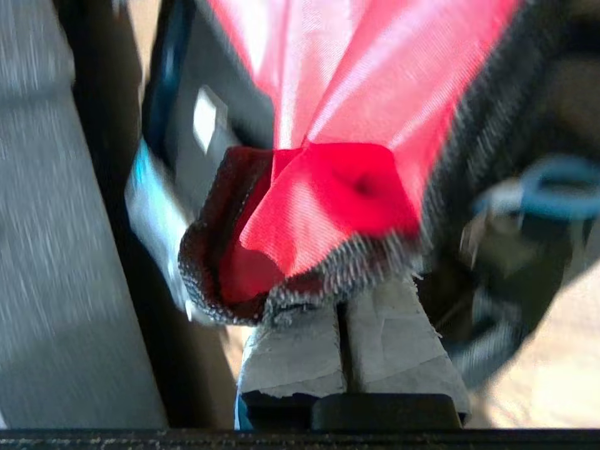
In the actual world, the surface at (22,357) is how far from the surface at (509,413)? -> The surface at (509,413) lies at a distance from the surface at (22,357) of about 0.627 metres.
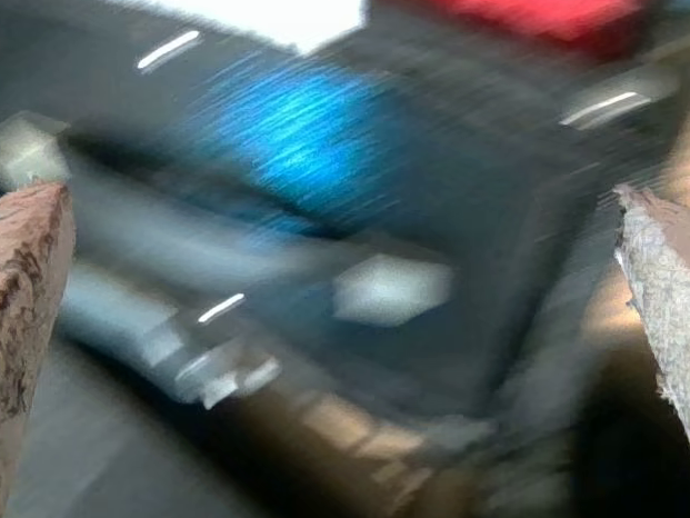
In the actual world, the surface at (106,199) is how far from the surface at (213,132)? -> The surface at (213,132) lies at a distance from the surface at (106,199) of about 0.066 metres.
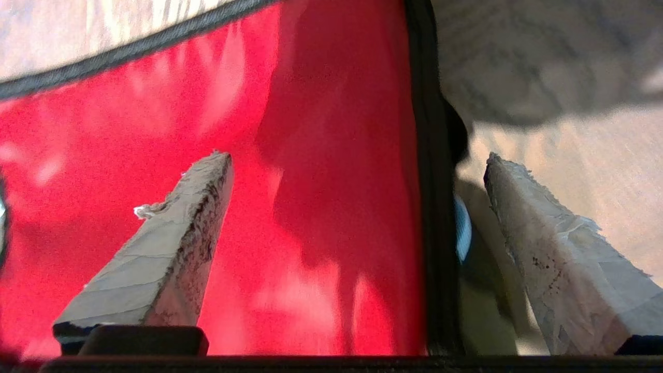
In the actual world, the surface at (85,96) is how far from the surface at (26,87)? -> The surface at (26,87) lies at a distance from the surface at (85,96) of about 0.046 metres.
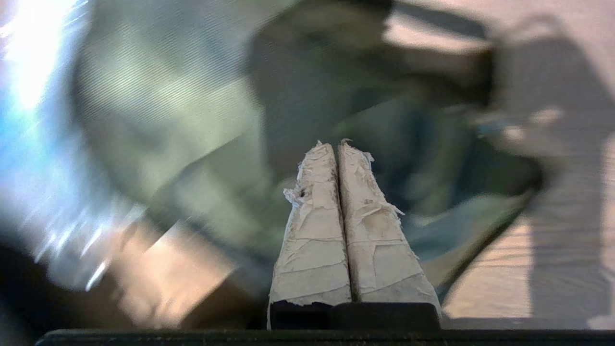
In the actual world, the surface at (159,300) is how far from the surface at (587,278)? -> The surface at (587,278) lies at a distance from the surface at (159,300) of about 0.737 metres.
